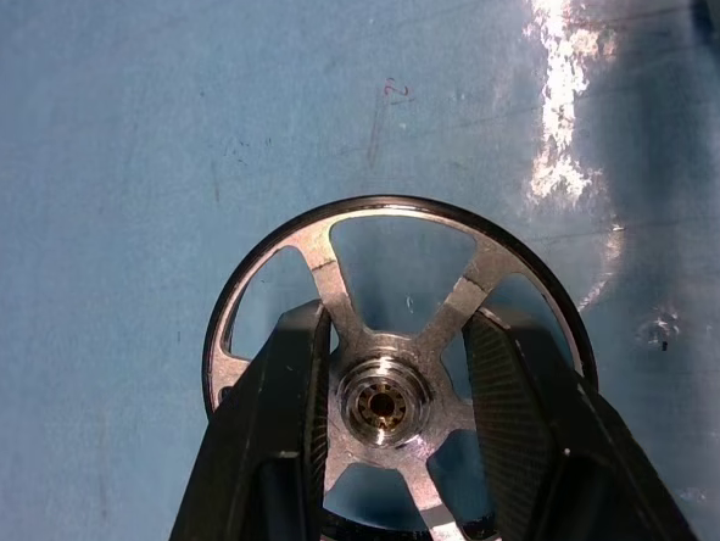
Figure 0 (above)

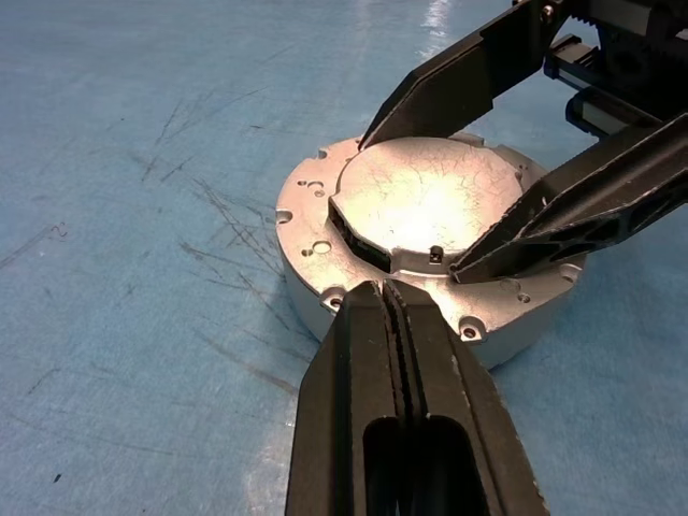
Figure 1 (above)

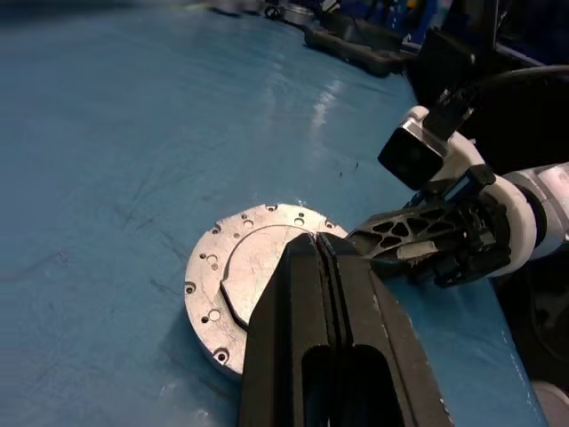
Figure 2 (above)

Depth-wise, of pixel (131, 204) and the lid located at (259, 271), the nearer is the lid located at (259, 271).
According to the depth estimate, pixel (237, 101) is 429 millimetres from the camera.
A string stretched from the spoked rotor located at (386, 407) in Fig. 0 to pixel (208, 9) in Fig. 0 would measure 185 millimetres.
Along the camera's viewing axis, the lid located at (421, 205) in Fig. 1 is 126 millimetres out.
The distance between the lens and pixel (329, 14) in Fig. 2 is 782 millimetres.
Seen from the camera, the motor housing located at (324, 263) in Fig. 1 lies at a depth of 119 millimetres.
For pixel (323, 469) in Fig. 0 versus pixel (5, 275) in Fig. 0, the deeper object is pixel (5, 275) in Fig. 0.
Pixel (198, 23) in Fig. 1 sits 313 millimetres from the camera.
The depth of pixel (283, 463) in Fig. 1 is 115 millimetres.
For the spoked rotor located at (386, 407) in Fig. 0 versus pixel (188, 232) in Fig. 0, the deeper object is pixel (188, 232) in Fig. 0.
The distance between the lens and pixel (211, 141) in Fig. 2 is 337 millimetres.
